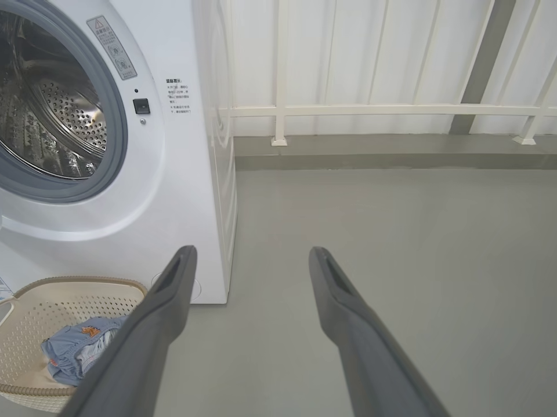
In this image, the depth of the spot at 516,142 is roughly 1280 millimetres.
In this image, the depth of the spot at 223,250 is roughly 573 millimetres.
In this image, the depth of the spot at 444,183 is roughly 1107 millimetres.
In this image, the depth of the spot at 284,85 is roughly 1106 millimetres.
